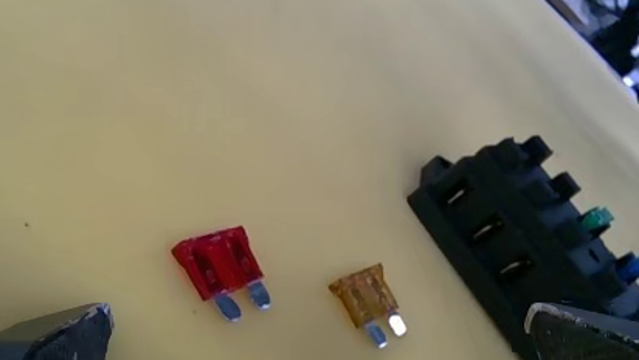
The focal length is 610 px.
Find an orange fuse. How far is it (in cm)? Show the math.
Pixel: (369, 300)
Edge pixels: (354, 273), (384, 346)
Size in the image = √((384 - 354)² + (346 - 273)²) = 79 px
Physical size ≈ 1.9 cm
Distance = focal length · physical size / size in the image = 610 · 1.9 / 79 = 14.7 cm
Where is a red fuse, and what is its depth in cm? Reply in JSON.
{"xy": [222, 264], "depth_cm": 12.5}
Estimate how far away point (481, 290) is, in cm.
18.3
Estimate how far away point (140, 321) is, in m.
0.109
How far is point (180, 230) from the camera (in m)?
0.128
